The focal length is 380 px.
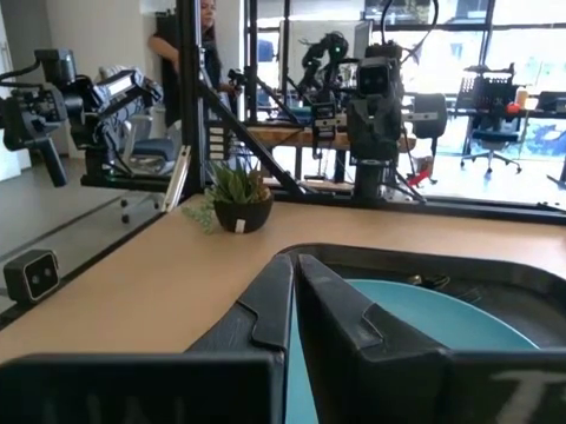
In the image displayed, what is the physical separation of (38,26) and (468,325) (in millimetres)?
4172

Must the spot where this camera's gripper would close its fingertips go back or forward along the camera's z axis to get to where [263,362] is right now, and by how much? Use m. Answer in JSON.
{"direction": "back", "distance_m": 0.074}

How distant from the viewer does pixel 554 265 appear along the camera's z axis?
62.6 cm

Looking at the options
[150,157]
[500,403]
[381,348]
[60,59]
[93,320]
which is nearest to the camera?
[500,403]

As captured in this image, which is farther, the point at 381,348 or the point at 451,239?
the point at 451,239

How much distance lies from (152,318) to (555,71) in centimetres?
409.1

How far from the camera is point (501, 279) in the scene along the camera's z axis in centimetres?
53.3

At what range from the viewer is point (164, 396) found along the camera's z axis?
0.034 m

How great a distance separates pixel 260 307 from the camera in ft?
0.235

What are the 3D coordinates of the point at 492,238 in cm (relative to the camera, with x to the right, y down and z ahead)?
(38.9, 4.9, 72.5)

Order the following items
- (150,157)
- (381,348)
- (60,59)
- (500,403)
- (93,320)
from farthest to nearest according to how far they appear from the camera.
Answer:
(150,157), (60,59), (93,320), (381,348), (500,403)

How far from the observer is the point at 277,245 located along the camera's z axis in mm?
657

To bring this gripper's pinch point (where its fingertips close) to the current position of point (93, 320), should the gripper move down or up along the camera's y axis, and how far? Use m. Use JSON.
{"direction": "down", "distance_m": 0.114}

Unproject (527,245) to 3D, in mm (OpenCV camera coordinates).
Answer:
(437, 60, 697)

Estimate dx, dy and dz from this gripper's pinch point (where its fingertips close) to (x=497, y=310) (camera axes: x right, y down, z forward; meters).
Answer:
(0.259, 0.103, 0.370)

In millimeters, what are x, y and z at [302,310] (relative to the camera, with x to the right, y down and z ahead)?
(5, 24, 92)

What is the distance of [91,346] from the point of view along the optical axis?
402 millimetres

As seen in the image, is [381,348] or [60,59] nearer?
[381,348]

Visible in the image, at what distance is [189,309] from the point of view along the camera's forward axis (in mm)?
473

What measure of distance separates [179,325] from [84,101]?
2.018 ft

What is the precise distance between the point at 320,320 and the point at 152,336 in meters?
0.403

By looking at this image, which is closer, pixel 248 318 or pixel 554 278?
pixel 248 318

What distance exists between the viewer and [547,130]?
345.8 cm

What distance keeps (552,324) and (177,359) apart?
54.5 cm

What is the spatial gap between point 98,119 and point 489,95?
10.197ft

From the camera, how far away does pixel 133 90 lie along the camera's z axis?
2.979ft

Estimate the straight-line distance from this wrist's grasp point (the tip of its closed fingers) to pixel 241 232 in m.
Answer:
0.593
